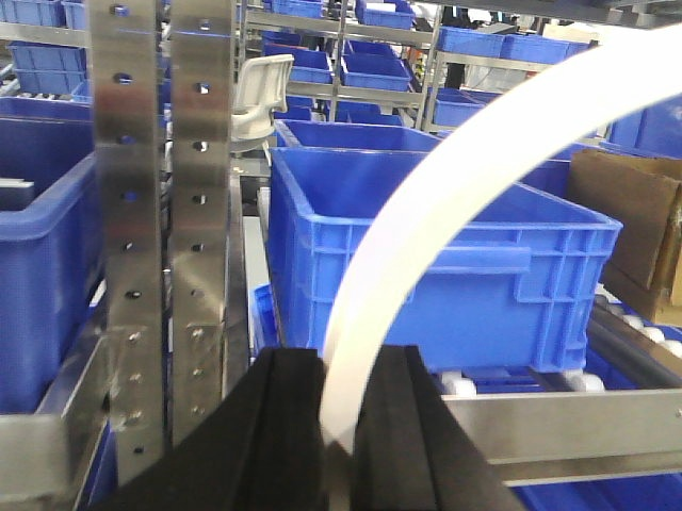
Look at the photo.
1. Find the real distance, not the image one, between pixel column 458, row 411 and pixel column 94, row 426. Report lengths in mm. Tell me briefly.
~334 mm
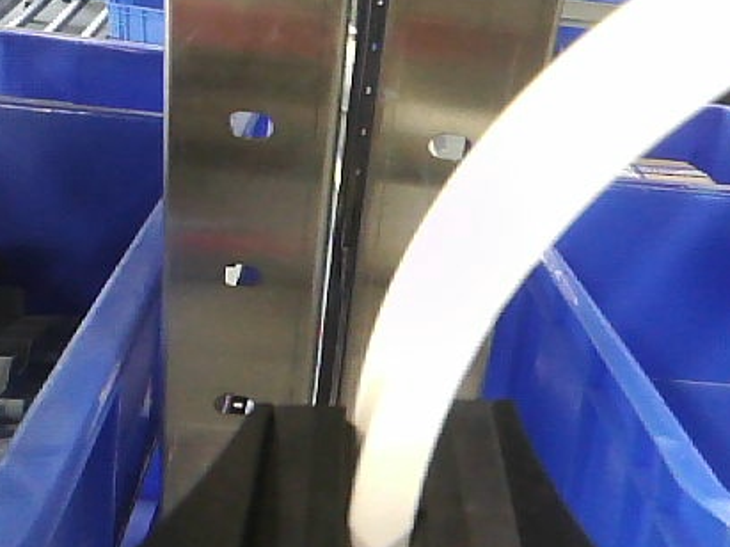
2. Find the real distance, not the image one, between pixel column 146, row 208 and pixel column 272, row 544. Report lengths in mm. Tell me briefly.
~595 mm
